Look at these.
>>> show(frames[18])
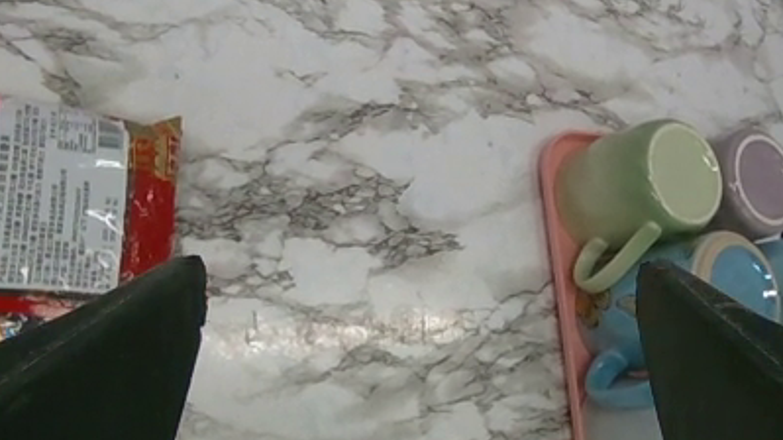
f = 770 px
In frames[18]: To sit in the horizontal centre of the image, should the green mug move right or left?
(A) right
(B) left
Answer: B
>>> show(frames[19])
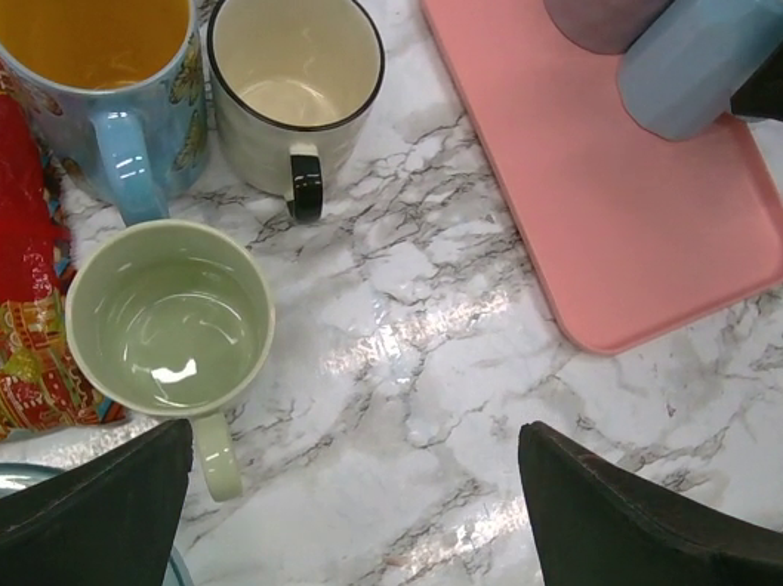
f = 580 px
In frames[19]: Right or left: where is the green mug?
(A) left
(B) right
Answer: A
